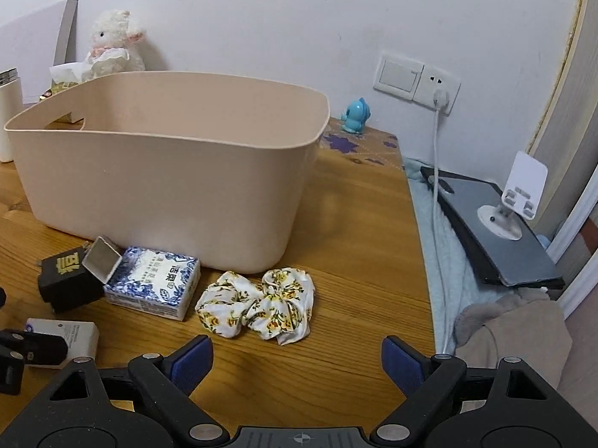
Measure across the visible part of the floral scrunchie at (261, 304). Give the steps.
Real size ≈ 8.1 cm
Edges: (200, 296), (312, 309)
Size in the image = √((312 - 200)² + (309 - 296)²) = 113 px
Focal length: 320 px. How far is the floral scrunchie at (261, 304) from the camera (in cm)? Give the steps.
Depth = focal length · real size / size in the image = 320 · 8.1 / 113 = 22.9 cm
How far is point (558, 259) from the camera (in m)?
0.502
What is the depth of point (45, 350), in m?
0.138
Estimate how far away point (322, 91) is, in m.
0.597
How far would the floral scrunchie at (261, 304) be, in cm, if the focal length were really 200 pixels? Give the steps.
Depth = focal length · real size / size in the image = 200 · 8.1 / 113 = 14.3 cm
